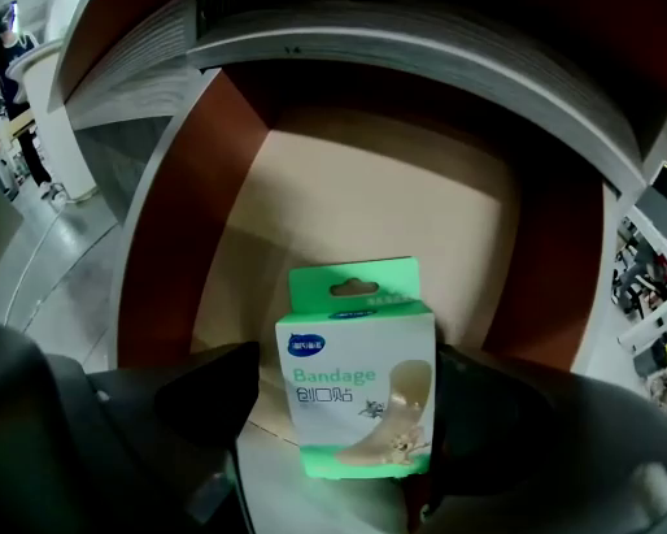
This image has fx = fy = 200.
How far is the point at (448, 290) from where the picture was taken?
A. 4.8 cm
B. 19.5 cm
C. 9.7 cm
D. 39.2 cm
C
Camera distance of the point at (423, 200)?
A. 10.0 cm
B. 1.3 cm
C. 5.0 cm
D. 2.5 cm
A
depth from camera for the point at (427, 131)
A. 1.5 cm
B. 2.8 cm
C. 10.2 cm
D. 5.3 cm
C
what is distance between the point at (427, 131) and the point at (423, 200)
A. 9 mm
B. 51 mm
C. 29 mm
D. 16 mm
B
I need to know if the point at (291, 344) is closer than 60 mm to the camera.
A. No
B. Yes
A
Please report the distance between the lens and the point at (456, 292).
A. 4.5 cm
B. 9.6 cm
B
